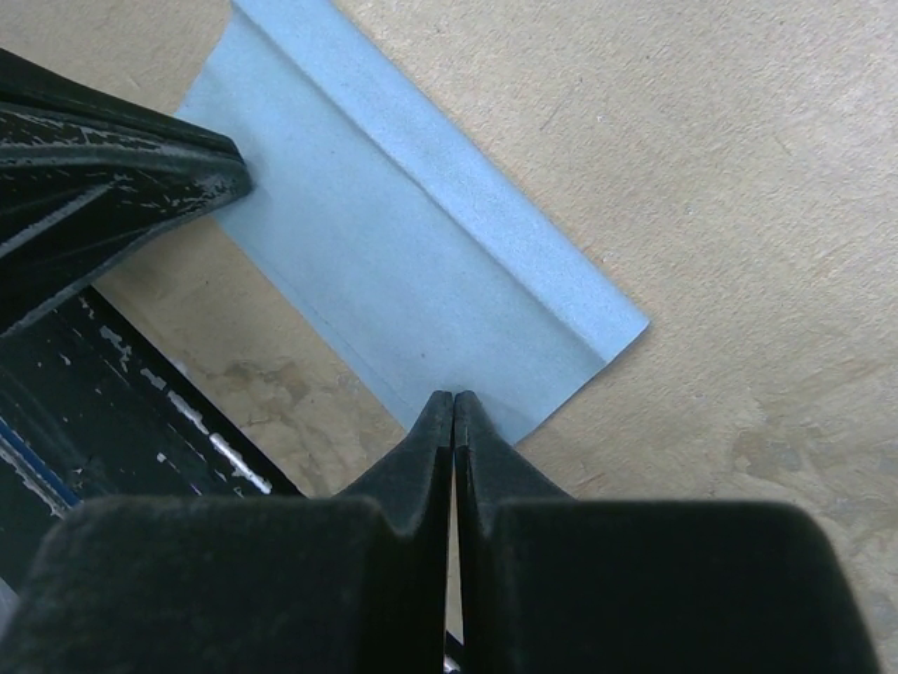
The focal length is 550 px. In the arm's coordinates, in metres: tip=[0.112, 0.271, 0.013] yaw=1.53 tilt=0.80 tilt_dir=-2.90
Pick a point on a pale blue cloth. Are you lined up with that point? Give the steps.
Pale blue cloth: pixel (407, 249)
Spot straight below the gripper: (457, 399)
Error right in the image: about -0.014 m
Error up in the image: about 0.040 m
Image right, in the arm's axes = (cos(yaw), sin(yaw)) = (cos(1.53), sin(1.53)) = (0.041, 0.999)
Image up, in the arm's axes = (-sin(yaw), cos(yaw)) = (-0.999, 0.041)
Move = error right * image right + error up * image up = -0.014 * (0.041, 0.999) + 0.040 * (-0.999, 0.041) = (-0.041, -0.012) m
Target = tip + move = (0.112, 0.271) + (-0.041, -0.012) = (0.071, 0.259) m
Length of the move = sqrt((-0.041)^2 + (-0.012)^2) = 0.043 m
Lined up (within 0.02 m)? 0.043 >= 0.02, so no
